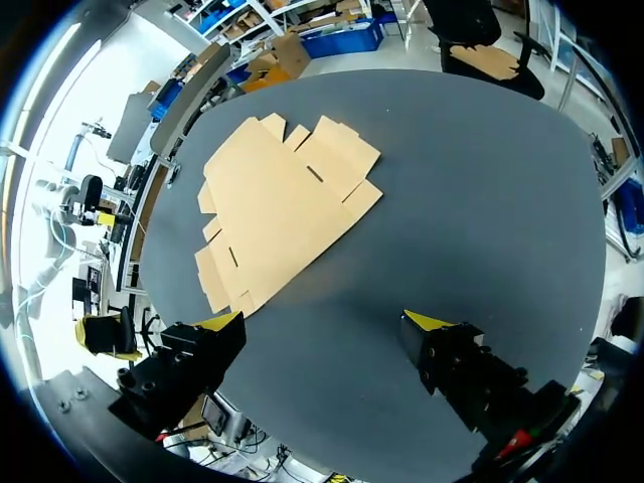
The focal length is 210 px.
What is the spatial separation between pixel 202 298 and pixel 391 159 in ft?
1.34

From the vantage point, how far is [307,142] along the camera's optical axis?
33.2 centimetres

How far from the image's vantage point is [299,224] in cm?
29.7

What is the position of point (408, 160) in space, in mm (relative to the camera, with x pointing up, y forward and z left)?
(108, 250, -110)

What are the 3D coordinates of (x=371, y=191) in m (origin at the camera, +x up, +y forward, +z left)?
(0.064, 0.261, -0.060)

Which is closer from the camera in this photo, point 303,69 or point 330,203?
point 330,203

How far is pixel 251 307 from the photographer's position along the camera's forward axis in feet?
0.98

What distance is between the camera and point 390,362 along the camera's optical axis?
0.668 feet

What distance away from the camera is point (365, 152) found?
266mm

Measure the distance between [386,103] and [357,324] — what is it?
336 mm

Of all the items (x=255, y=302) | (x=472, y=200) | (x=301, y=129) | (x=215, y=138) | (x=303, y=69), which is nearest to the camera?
(x=472, y=200)

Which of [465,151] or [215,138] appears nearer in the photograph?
[465,151]

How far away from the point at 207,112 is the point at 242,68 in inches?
84.73

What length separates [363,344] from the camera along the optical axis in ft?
0.73

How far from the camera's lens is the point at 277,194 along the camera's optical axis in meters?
0.33

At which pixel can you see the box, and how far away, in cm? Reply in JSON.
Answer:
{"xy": [277, 201], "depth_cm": 32.6}

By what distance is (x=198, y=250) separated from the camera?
1.296 ft

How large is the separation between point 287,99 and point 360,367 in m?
0.52
